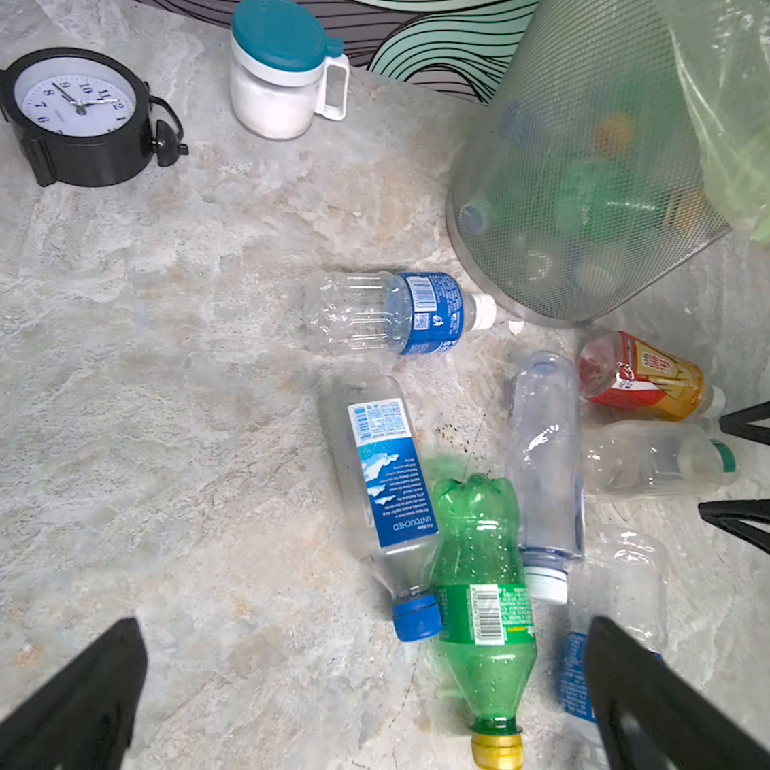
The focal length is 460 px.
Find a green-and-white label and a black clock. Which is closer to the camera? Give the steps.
Green-and-white label: at (485, 609), depth ≈ 28.1 cm
Black clock: at (77, 102), depth ≈ 37.0 cm
Depths: 28.1 < 37.0
Answer: green-and-white label
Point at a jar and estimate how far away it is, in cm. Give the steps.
Position in the image: (286, 54)
Edges: (231, 67), (349, 68)
Span in pixels = √((349 − 231)² + (68 − 67)²) = 118 px
Physical span ≈ 10.9 cm
Depth = focal length × physical span / span in pixels = 460 × 10.9 / 118 = 42.5 cm
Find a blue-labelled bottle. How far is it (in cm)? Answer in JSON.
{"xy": [367, 417], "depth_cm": 31.6}
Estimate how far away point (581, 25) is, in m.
0.297
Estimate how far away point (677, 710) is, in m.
0.068
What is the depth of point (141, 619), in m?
0.279
